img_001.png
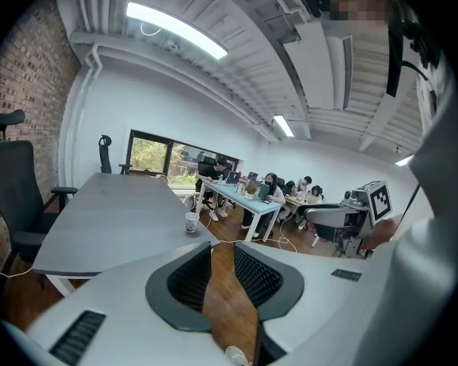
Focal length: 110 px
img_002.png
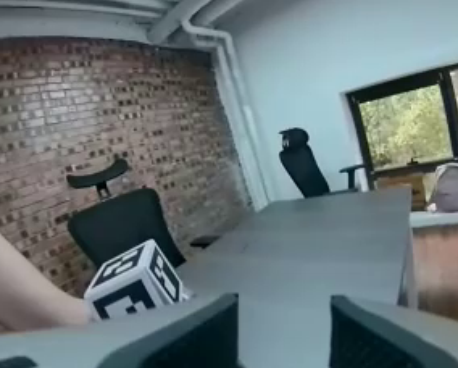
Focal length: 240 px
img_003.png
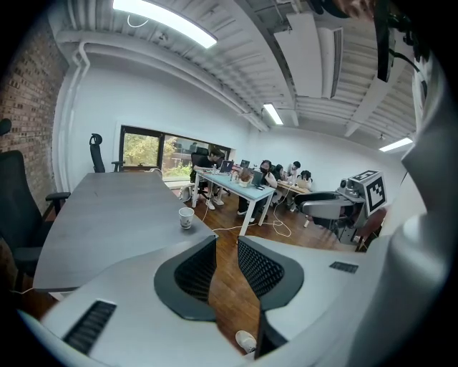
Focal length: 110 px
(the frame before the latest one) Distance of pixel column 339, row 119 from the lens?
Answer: 6.6 feet
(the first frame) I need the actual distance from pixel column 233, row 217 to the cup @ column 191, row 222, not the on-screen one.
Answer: 6.9 feet
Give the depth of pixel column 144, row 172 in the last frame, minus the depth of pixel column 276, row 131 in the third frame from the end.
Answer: -9.7 feet
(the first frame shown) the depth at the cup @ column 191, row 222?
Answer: 1.7 feet
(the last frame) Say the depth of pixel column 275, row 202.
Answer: 9.8 feet
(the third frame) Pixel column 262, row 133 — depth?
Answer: 13.7 feet
